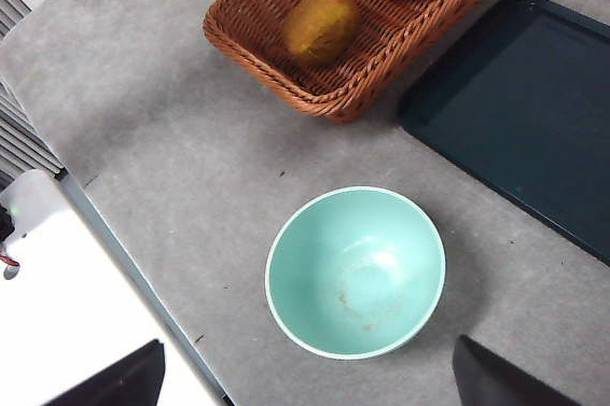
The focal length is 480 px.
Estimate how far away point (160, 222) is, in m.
0.451
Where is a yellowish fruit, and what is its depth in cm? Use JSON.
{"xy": [322, 25], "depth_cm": 41.3}
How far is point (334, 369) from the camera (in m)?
0.350
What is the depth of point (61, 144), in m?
0.536
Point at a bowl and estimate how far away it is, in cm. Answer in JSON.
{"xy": [355, 273], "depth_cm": 37.0}
